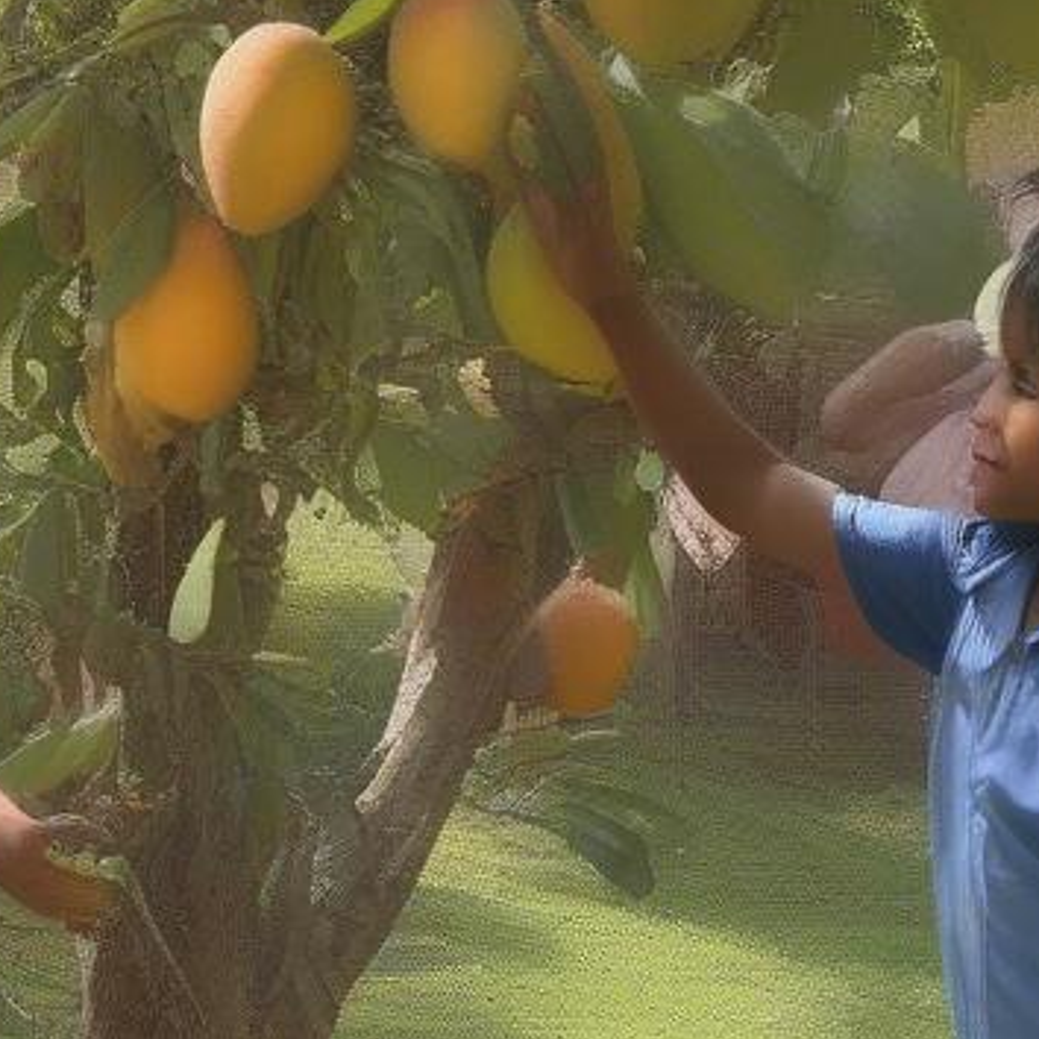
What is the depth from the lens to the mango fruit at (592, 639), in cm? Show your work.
Edges: (584, 574), (584, 721)
Real size across the line of sight ≈ 11.3 cm
Size in pixels = 721 - 574 = 147 px
Focal length ≈ 3130 px
Distance from the camera = focal length * real size / size in pixels = 3130 * 11.3 / 147 = 240.6 cm
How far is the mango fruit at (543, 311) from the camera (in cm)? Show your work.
Edges: (502, 216), (608, 394)
Real size across the line of sight ≈ 10.8 cm
Size in pixels = sqrt((608 - 502)^2 + (394 - 216)^2) = 207 px
Distance from the camera = focal length * real size / size in pixels = 3130 * 10.8 / 207 = 163.3 cm
